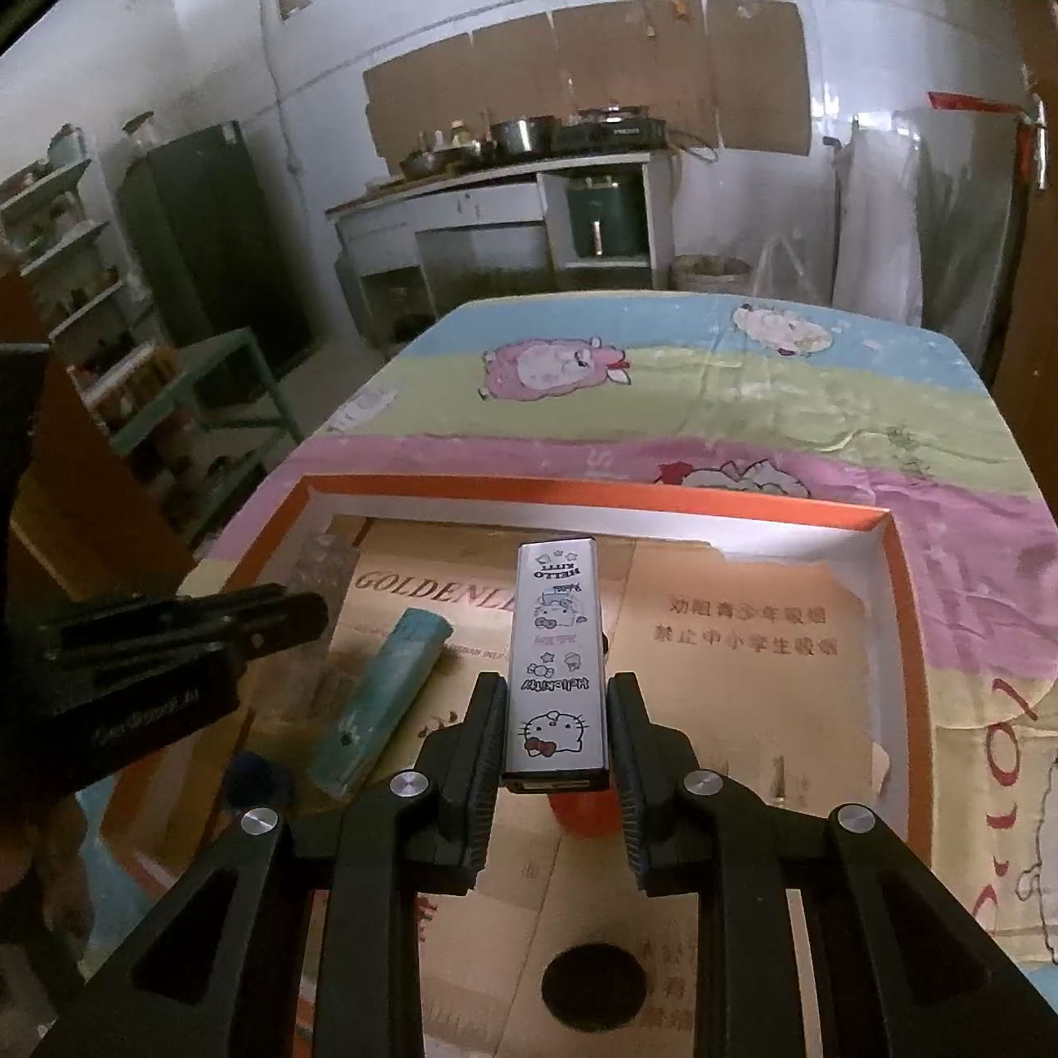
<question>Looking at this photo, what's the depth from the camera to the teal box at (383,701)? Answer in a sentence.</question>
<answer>From where the picture was taken, the teal box at (383,701) is about 17.1 centimeters away.</answer>
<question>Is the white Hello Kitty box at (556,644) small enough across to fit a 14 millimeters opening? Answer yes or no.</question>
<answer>No.</answer>
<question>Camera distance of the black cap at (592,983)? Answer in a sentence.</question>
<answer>Relative to the camera, the black cap at (592,983) sits at a depth of 10.5 centimeters.</answer>
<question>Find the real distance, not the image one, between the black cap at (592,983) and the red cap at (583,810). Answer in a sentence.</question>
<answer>In the real scene, the black cap at (592,983) and the red cap at (583,810) are separated by 5.6 centimeters, point to point.</answer>
